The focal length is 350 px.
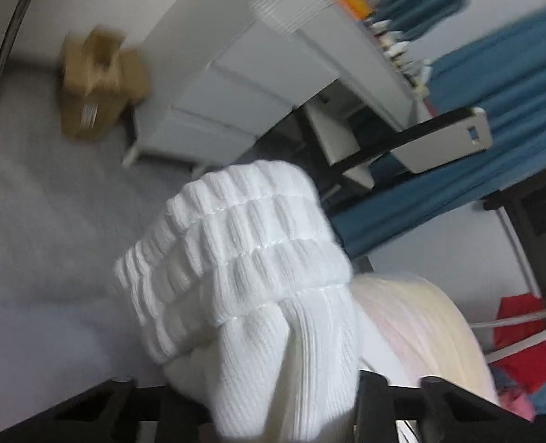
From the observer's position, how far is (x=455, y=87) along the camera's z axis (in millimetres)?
1643

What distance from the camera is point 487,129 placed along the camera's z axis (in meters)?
1.092

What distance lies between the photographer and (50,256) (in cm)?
74.0

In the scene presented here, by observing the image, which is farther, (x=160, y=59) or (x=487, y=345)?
(x=487, y=345)

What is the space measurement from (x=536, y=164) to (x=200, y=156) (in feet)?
5.139

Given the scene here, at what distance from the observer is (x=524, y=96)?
1.410 m

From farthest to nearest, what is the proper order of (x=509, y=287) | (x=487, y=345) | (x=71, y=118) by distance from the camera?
(x=509, y=287) → (x=487, y=345) → (x=71, y=118)

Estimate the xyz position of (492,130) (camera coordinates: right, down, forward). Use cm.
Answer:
(112.4, -52.2, 151.2)

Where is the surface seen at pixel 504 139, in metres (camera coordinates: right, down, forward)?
(1.155, -0.468, 1.454)

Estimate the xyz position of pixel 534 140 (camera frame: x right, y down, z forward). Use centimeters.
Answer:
(128.1, -46.8, 134.5)

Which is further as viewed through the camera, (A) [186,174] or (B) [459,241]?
(B) [459,241]

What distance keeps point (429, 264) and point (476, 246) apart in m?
0.286

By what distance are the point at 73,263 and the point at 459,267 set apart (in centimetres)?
174.6

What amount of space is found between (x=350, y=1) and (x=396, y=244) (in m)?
1.351

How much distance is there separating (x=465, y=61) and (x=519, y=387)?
170.7 centimetres

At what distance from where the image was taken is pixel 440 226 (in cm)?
173.9

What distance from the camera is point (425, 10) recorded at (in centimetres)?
129.8

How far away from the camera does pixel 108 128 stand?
3.224 feet

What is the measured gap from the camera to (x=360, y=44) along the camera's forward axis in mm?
915

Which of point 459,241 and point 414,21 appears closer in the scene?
point 414,21

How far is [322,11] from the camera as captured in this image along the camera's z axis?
2.490 ft

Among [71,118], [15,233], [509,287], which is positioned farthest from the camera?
[509,287]

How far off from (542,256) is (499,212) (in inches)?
13.30
